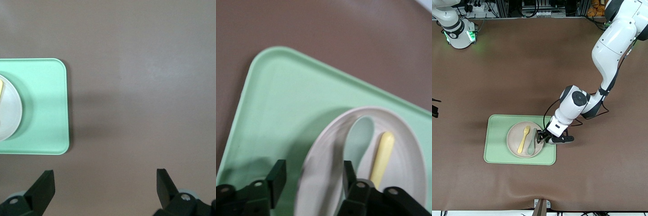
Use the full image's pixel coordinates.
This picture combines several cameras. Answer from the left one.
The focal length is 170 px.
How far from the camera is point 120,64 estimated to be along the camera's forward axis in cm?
45.6

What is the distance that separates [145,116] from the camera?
1.537 ft

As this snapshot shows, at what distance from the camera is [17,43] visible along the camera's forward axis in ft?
1.56

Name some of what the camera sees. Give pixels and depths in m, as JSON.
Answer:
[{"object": "tray", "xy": [43, 108], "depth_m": 0.490}]

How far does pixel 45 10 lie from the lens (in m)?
0.46

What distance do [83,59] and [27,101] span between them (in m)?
0.19

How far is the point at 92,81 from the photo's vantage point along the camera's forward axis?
47.0 centimetres

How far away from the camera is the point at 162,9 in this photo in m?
0.43

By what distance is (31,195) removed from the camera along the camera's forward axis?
0.380 ft

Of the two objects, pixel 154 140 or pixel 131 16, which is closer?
pixel 131 16

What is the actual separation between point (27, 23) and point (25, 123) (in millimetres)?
270

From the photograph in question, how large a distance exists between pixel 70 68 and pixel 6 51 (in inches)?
7.06

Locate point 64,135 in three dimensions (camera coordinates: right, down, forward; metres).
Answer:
(-0.122, 0.078, 0.495)

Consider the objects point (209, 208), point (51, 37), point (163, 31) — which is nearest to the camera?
point (209, 208)

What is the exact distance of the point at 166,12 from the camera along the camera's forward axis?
0.43 meters

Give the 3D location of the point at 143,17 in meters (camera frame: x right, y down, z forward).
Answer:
(0.089, -0.229, 0.434)

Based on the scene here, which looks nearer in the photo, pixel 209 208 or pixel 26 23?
pixel 209 208

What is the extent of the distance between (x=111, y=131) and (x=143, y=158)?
0.12 metres
